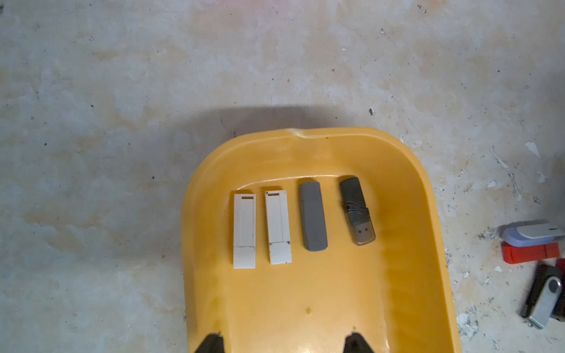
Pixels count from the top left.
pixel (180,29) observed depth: 9.9 inches
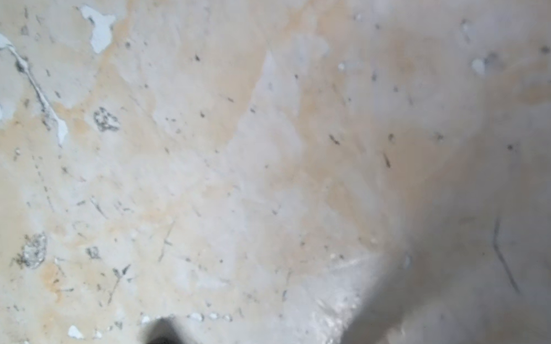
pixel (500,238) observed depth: 2.7 inches
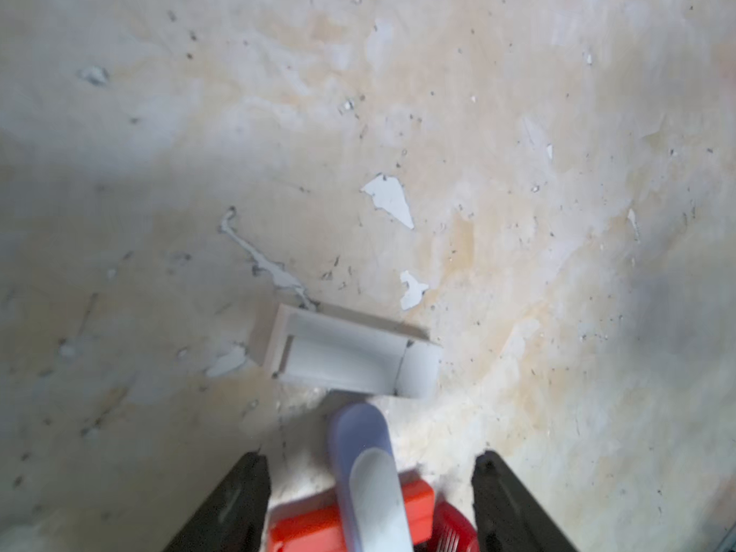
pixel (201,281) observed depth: 3.6 inches
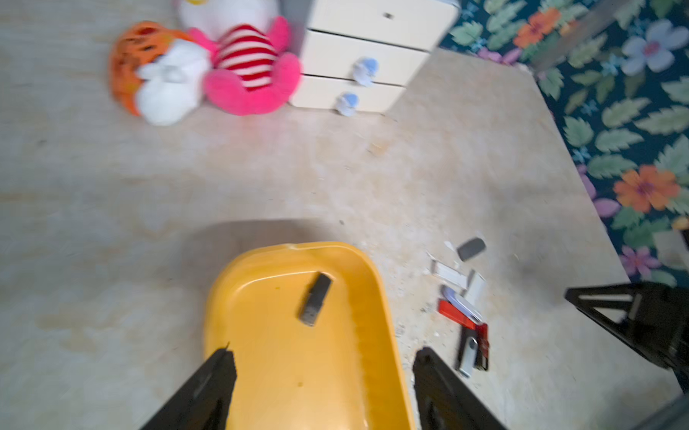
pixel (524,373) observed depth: 14.8 inches
